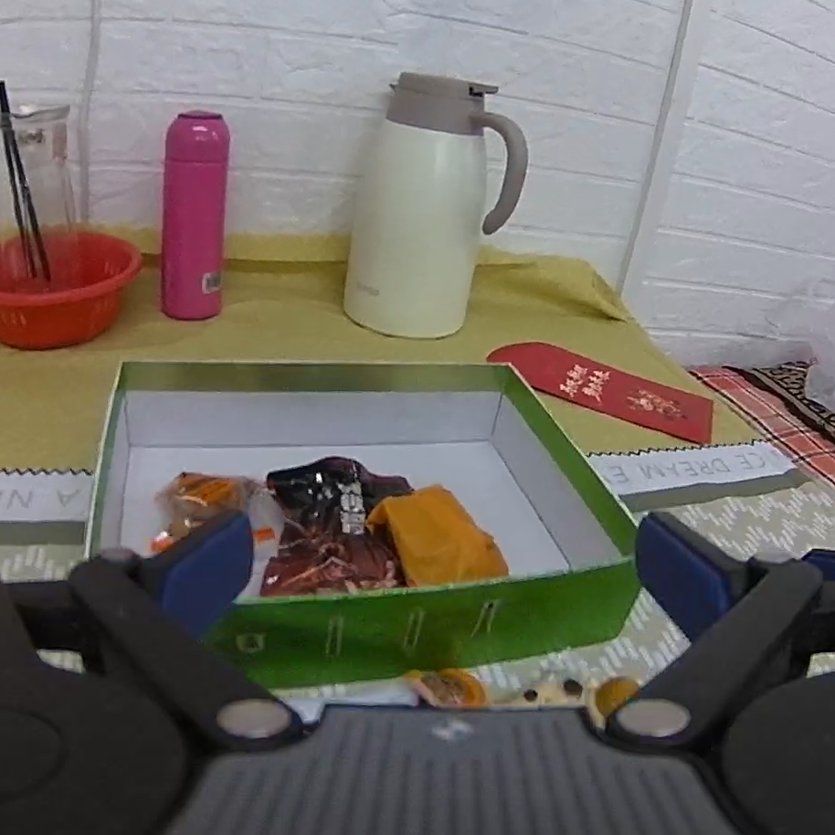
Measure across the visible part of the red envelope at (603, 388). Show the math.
True size ≈ 23.1 cm
Edges: (492, 351), (712, 425)
Size in pixels = √((712 - 492)² + (425 - 351)²) = 232 px
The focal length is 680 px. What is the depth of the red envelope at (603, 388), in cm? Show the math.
Distance from the camera = focal length × true size / size in pixels = 680 × 23.1 / 232 = 67.7 cm
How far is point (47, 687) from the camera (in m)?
0.056
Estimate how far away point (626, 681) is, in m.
0.298
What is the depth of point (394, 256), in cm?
65.3
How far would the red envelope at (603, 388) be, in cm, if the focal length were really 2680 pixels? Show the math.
Distance from the camera = focal length × true size / size in pixels = 2680 × 23.1 / 232 = 266.8 cm
